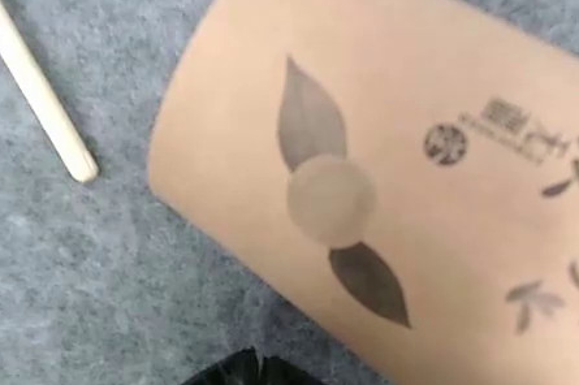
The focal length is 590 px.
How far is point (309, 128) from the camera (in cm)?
8.2
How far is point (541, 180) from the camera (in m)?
0.077
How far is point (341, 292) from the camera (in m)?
0.090
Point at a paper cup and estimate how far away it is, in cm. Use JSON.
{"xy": [435, 249], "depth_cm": 8.1}
